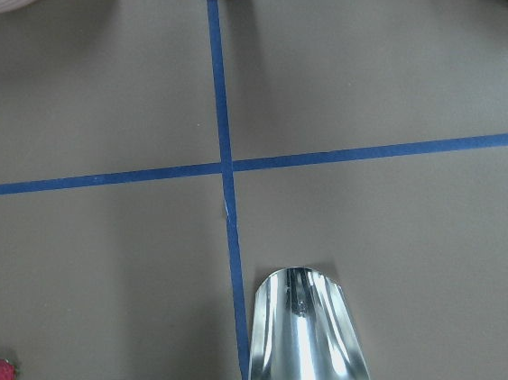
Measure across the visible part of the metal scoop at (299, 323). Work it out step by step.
Actual size ≈ 8.3 cm
Opposite edges: (253, 323), (352, 323)
Size in the image = 352 - 253 = 99 px
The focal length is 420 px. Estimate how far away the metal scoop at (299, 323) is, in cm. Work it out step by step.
Distance = focal length × actual size / size in the image = 420 × 8.3 / 99 = 35.2 cm
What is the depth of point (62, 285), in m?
0.390
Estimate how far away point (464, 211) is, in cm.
35.7
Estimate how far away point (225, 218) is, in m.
0.378
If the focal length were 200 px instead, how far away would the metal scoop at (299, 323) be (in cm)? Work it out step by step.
Distance = focal length × actual size / size in the image = 200 × 8.3 / 99 = 16.8 cm
